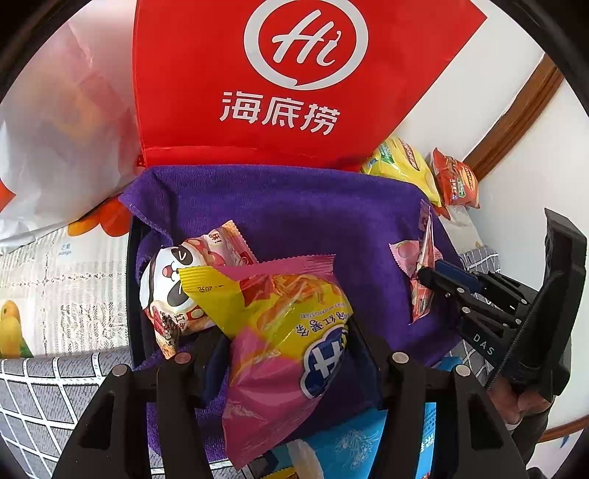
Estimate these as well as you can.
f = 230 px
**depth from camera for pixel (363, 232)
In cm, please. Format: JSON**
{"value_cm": 23.5}

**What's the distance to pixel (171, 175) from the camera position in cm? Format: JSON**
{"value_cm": 16.0}

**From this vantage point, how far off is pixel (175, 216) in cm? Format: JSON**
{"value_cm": 17.2}

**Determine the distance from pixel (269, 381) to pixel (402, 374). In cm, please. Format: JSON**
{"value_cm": 4.7}

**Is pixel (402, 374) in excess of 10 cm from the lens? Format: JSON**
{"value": false}

